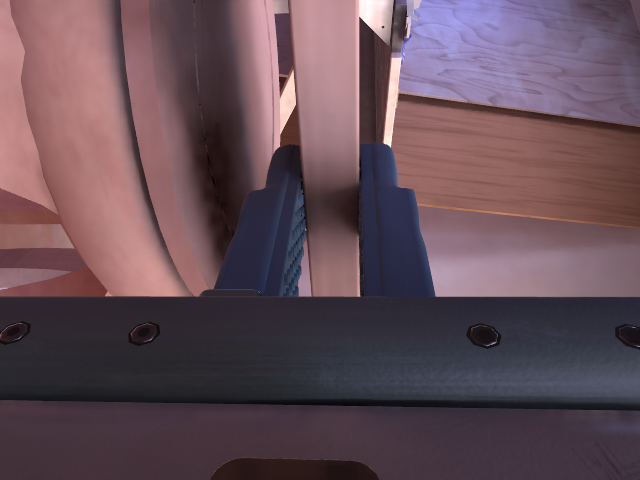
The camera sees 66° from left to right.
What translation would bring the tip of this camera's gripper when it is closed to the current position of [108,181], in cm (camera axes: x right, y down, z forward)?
(-7.7, 0.3, 0.5)

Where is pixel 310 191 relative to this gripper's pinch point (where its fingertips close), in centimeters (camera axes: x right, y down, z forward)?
(-0.7, 0.9, -2.3)

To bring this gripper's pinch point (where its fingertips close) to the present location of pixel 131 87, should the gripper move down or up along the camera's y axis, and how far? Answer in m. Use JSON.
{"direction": "up", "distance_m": 0.026}

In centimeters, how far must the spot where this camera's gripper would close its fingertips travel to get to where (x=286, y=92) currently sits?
122.6

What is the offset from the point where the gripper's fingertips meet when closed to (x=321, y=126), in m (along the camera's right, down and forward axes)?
(-0.004, -0.007, -0.035)

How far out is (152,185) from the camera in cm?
17.2

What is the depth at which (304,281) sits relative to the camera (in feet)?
7.90

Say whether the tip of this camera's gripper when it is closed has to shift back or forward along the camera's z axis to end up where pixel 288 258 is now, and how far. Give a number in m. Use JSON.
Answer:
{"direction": "back", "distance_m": 0.050}

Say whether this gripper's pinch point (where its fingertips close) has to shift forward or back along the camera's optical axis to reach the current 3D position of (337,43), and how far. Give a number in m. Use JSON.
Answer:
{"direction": "back", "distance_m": 0.048}

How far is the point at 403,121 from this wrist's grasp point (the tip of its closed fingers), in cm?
222.5

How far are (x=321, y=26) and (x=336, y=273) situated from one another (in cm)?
7.5

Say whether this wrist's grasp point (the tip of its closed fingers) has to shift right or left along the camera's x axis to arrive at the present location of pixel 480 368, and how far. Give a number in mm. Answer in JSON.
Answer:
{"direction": "right", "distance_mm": 17}

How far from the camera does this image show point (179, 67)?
17.0 cm

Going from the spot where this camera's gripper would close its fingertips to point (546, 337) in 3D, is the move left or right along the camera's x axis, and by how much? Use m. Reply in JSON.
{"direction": "right", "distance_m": 0.028}

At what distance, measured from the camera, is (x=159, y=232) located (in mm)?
190

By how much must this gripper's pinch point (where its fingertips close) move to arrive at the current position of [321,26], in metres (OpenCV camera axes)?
(-0.004, -0.026, -0.050)

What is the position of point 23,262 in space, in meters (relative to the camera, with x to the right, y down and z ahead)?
(-0.276, 0.021, 0.455)

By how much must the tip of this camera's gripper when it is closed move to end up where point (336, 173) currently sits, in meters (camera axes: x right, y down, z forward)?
(0.000, 0.005, -0.027)
